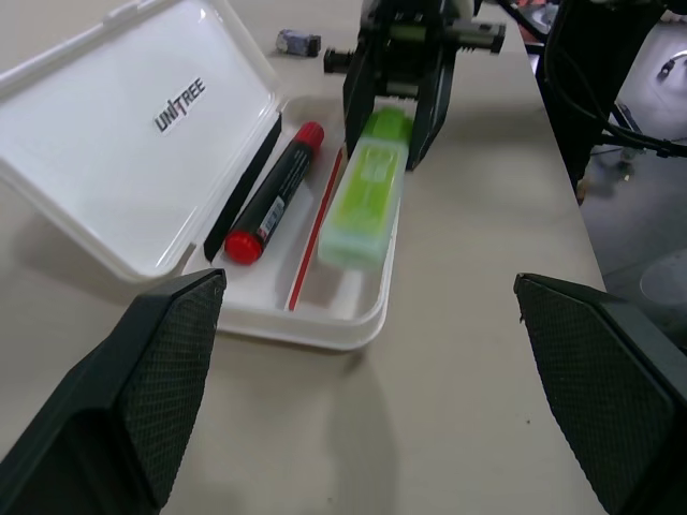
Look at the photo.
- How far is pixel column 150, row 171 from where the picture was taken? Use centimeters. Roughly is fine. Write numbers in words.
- Eighteen centimetres.
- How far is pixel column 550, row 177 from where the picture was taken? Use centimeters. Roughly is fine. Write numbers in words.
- Twenty-seven centimetres.
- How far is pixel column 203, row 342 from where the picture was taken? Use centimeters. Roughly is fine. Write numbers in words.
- Nine centimetres.
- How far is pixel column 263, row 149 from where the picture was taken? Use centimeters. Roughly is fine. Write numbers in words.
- Twenty-five centimetres.
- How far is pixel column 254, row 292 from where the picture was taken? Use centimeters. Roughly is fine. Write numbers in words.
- Nineteen centimetres.
